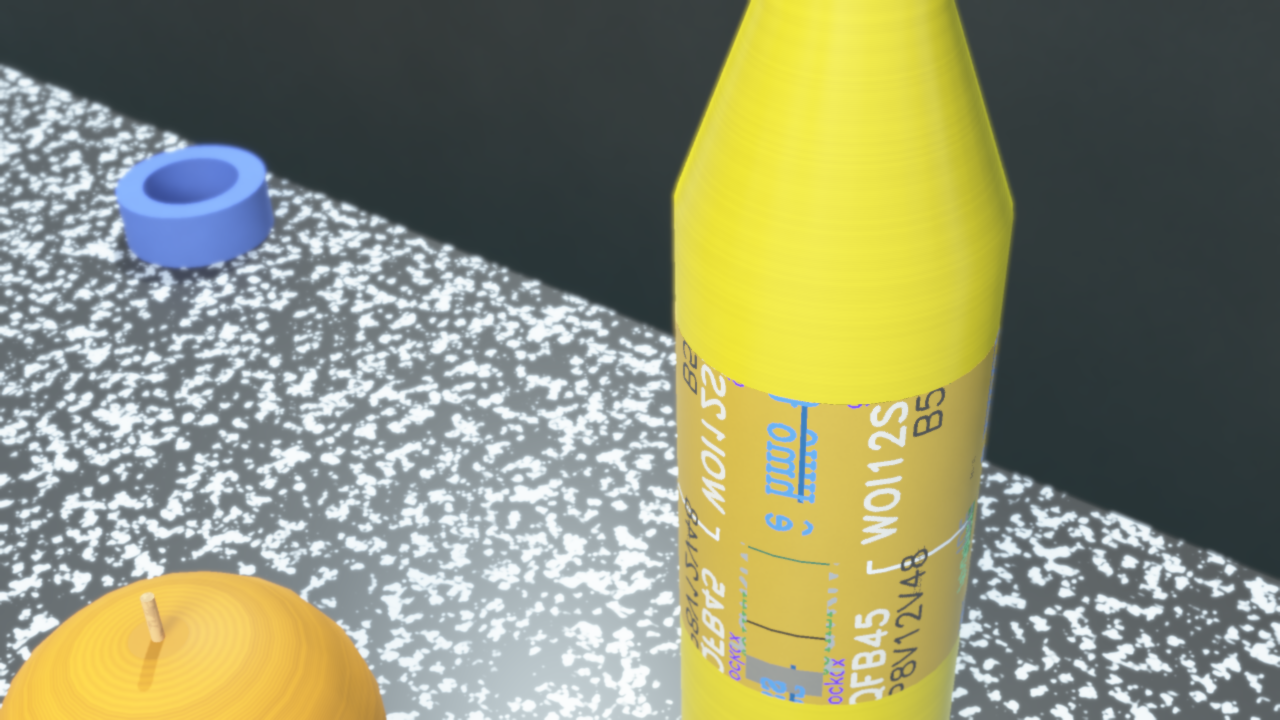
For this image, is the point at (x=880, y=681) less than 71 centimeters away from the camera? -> Yes
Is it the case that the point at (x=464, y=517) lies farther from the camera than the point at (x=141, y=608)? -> Yes
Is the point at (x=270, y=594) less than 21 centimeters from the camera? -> No
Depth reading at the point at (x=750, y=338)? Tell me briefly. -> About 27.4 centimeters from the camera.
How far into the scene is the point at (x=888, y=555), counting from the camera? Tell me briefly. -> Around 29.7 centimeters.
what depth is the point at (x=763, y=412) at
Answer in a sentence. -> It's 28.1 centimeters away.
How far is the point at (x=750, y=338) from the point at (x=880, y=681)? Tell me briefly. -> About 8.5 centimeters apart.
